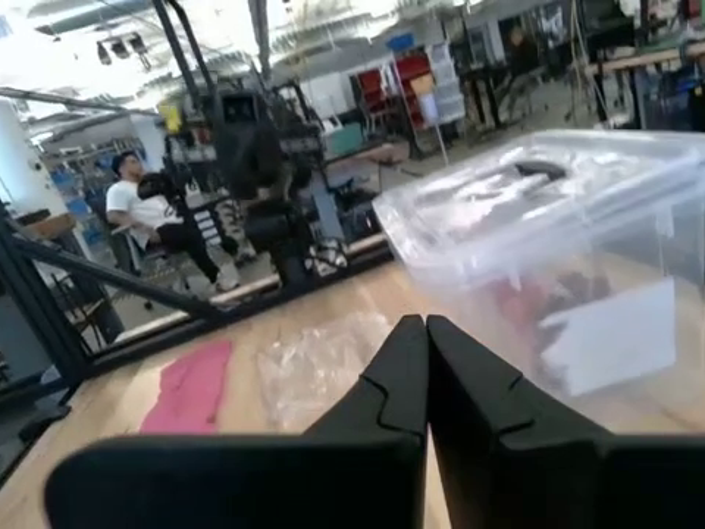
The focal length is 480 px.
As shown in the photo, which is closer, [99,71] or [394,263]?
[394,263]

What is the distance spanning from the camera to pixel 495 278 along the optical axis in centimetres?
24.5

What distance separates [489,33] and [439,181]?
201.41 inches

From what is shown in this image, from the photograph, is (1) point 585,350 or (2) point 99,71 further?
(2) point 99,71

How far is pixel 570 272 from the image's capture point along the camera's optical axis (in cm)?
25.4

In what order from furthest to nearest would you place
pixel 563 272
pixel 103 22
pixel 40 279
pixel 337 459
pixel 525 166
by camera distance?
1. pixel 103 22
2. pixel 40 279
3. pixel 525 166
4. pixel 563 272
5. pixel 337 459

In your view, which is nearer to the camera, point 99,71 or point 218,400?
point 218,400

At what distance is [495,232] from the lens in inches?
10.00

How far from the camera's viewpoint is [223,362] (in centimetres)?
62.7

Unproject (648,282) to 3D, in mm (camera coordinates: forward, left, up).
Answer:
(263, -170, -11)

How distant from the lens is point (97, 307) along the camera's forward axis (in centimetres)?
187.0

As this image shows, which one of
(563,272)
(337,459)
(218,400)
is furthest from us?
(218,400)

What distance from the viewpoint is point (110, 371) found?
0.75m

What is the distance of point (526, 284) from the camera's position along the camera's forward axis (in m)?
0.26

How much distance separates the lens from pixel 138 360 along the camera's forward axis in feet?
2.46

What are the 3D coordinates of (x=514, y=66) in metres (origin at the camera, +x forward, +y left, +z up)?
(4.876, -1.700, 2.065)

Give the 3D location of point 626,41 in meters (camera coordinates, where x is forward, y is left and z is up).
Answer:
(3.444, -2.062, 1.675)

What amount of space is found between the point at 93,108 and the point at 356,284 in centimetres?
480.0

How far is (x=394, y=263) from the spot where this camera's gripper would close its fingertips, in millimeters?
653

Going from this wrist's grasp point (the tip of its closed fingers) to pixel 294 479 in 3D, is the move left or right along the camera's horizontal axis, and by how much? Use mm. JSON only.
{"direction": "left", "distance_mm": 21}

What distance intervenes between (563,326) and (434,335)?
0.21 m

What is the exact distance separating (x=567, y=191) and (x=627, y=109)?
428.7cm

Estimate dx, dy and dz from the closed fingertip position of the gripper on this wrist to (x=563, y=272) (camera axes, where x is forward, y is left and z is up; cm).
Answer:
(14.5, -9.8, 1.4)

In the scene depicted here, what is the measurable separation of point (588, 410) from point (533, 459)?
289 mm

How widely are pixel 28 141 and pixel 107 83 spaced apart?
888 mm

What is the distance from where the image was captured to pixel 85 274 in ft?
2.33

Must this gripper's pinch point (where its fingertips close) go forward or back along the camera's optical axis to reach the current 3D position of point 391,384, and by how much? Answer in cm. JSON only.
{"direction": "back", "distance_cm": 3.6}
